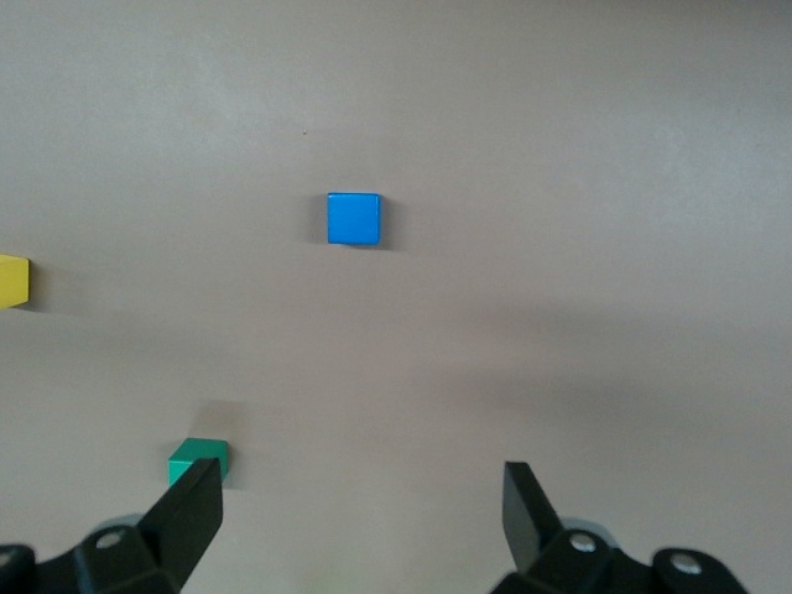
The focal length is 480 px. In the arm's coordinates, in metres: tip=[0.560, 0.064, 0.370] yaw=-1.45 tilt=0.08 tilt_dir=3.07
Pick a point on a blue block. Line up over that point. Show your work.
Blue block: pixel (353, 213)
Spot straight below the gripper: (391, 285)
Gap right in the picture ≈ -0.034 m
Gap up in the picture ≈ 0.081 m
Picture right, in the arm's axes = (cos(yaw), sin(yaw)) = (cos(-1.45), sin(-1.45)) = (0.121, -0.993)
Picture up, in the arm's axes = (-sin(yaw), cos(yaw)) = (0.993, 0.121)
Move = gap right * picture right + gap up * picture up = -0.034 * (0.121, -0.993) + 0.081 * (0.993, 0.121) = (0.076, 0.044) m
Target = tip + move = (0.560, 0.064) + (0.076, 0.044) = (0.636, 0.108) m
Distance to move = sqrt(0.076^2 + 0.044^2) = 0.088 m
Lined up before the move (within 0.02 m)? 0.088 >= 0.02, so no
